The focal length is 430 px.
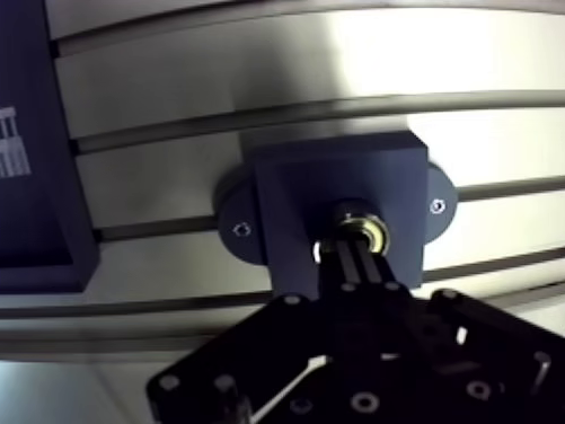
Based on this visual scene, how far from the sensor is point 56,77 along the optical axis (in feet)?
0.581

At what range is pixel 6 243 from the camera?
0.206 m

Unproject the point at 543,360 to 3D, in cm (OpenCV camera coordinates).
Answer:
(7.1, 4.0, 9.7)

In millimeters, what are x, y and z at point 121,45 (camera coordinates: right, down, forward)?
(-71, -74, 173)

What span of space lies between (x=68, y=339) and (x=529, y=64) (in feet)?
1.031

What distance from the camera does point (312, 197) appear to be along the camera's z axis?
18.3cm

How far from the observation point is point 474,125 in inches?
7.74

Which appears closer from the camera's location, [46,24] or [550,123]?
[46,24]

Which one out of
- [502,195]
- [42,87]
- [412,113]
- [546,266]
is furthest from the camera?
[546,266]

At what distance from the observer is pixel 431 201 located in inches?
7.95

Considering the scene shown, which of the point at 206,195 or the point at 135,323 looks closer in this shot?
the point at 206,195

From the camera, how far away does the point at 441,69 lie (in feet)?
0.601

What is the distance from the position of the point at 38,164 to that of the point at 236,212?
0.101 meters

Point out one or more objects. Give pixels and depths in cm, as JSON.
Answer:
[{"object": "dark blue housing", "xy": [289, 192], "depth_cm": 18.2}, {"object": "bearing", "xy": [367, 228], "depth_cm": 18.0}]

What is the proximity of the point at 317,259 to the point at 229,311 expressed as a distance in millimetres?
79

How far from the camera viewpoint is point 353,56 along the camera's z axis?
0.180 metres

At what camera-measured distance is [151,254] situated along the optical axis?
223 mm

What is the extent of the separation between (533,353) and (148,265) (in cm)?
18.9
